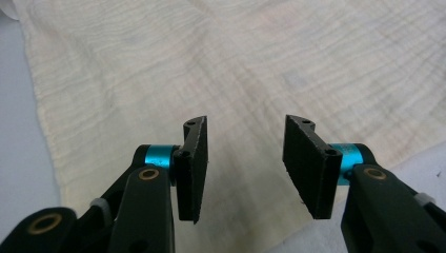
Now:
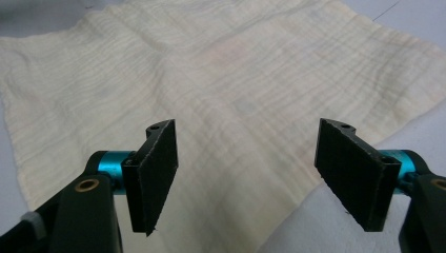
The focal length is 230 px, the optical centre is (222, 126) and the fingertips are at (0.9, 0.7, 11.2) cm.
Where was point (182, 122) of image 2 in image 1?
[221, 87]
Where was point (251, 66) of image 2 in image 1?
[305, 37]
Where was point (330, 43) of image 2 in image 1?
[396, 21]
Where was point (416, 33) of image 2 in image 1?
out of view
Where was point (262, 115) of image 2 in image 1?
[314, 93]
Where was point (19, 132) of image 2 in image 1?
[40, 66]
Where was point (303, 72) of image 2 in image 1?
[363, 50]
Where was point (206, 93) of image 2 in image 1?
[252, 60]
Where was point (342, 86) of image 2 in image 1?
[407, 72]
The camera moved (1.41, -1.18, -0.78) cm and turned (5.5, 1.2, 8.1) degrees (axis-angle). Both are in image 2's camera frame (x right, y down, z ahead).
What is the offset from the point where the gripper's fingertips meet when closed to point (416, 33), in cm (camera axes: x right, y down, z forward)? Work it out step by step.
In image 1: out of view, so can't triangulate
Estimated depth ≈ 18.4 cm
Right of the camera ≈ 15.7 cm
Down from the camera ≈ -7.5 cm
From the fingertips = (right, down, depth) - fingertips = (15.7, -7.5, 18.4) - (0.9, 0.7, 11.2) = (14.8, -8.2, 7.2) cm
Between the fingers? no
